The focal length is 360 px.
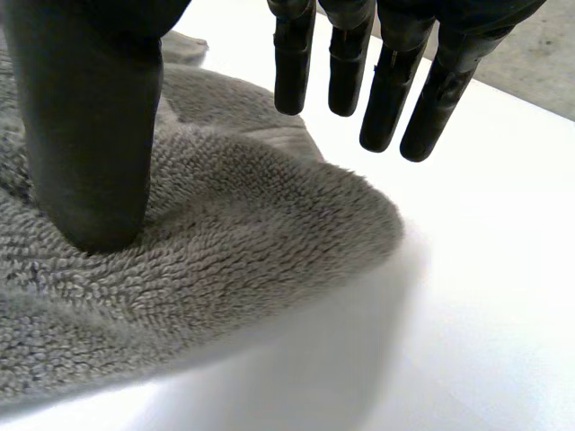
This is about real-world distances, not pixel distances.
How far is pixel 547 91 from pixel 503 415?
0.521 m

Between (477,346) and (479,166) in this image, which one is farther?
(479,166)

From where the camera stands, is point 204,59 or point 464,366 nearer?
point 464,366

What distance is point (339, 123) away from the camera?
0.300 meters

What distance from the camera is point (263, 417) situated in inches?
6.03

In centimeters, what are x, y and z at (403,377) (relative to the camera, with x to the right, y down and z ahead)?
(5.6, 7.8, 16.5)

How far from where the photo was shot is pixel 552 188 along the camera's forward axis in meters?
0.289

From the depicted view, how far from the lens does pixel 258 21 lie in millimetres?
504

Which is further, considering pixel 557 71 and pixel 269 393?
pixel 557 71

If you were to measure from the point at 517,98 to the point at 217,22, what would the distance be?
44.2 centimetres

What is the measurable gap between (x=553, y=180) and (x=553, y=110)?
11.13 inches

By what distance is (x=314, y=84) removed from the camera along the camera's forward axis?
0.362 metres

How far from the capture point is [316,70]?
1.327ft

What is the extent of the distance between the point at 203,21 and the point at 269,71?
0.530 feet

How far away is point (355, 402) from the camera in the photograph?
0.519 feet

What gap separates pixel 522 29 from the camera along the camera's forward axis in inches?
19.61

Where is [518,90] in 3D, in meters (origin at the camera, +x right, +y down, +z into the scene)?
(0.353, -0.184, 0.527)

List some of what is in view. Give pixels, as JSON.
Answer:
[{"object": "towel", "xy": [225, 233]}]
